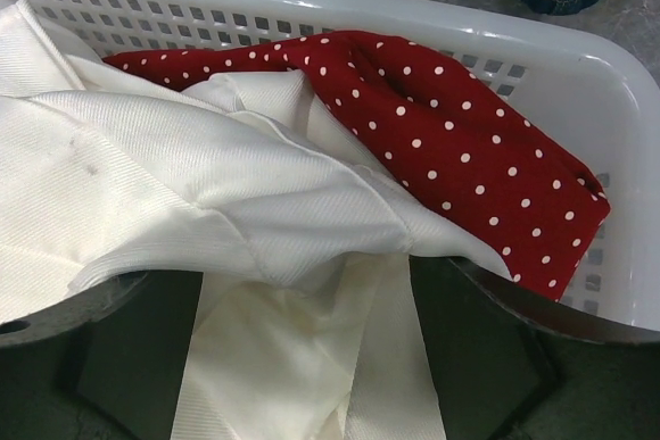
Prompt: Of the white garment near x=178, y=169 and the white basket near x=633, y=135, which would the gripper's fingertips have to travel a shorter distance to reach?
Response: the white garment

Prompt: The red polka-dot cloth near x=462, y=135 left of gripper? Yes or no?
Response: no

